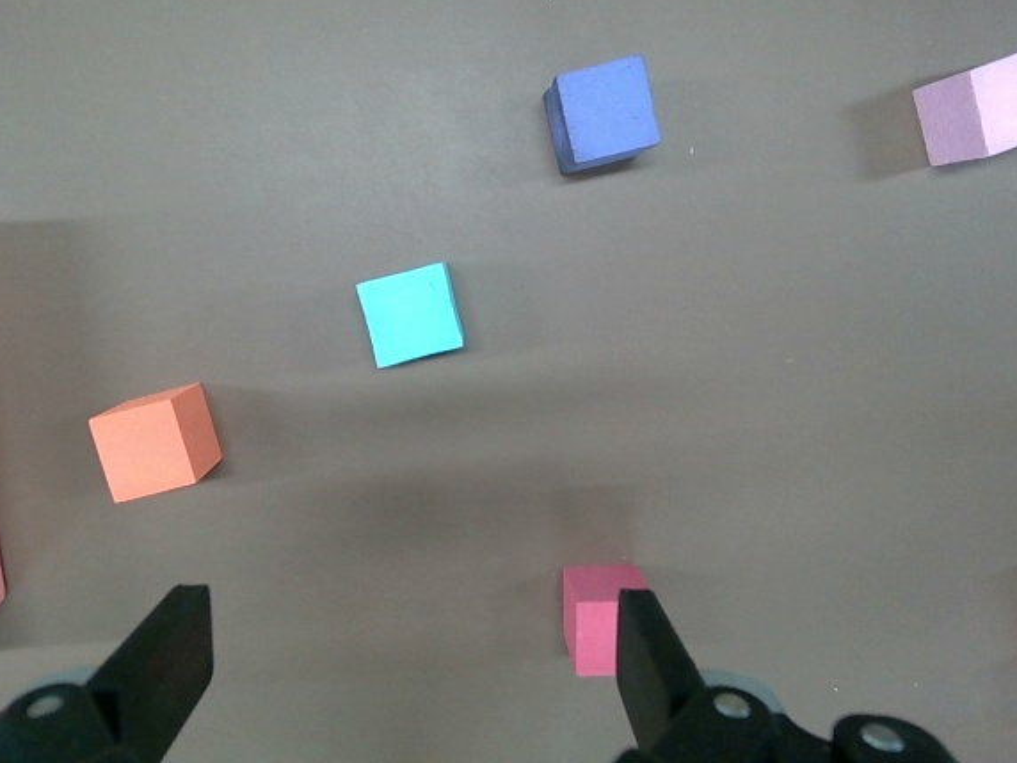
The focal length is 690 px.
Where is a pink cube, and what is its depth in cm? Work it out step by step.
Pixel: (591, 589)
Endpoints: (606, 566), (606, 674)
Apparent span = 674 − 566 = 108 px
Actual span ≈ 7.9 cm
Distance from the camera = focal length × actual span ÷ apparent span = 690 × 7.9 ÷ 108 = 50.5 cm
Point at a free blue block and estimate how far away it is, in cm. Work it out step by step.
Pixel: (600, 105)
Endpoints: (549, 127), (651, 102)
Apparent span = √((651 − 549)² + (127 − 102)²) = 105 px
Actual span ≈ 7.2 cm
Distance from the camera = focal length × actual span ÷ apparent span = 690 × 7.2 ÷ 105 = 47.3 cm
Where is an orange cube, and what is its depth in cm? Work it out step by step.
Pixel: (157, 441)
Endpoints: (99, 460), (212, 427)
Apparent span = √((212 − 99)² + (460 − 427)²) = 118 px
Actual span ≈ 8.0 cm
Distance from the camera = focal length × actual span ÷ apparent span = 690 × 8.0 ÷ 118 = 46.8 cm
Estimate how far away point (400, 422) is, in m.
0.540
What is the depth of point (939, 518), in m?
0.557
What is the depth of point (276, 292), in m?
0.524
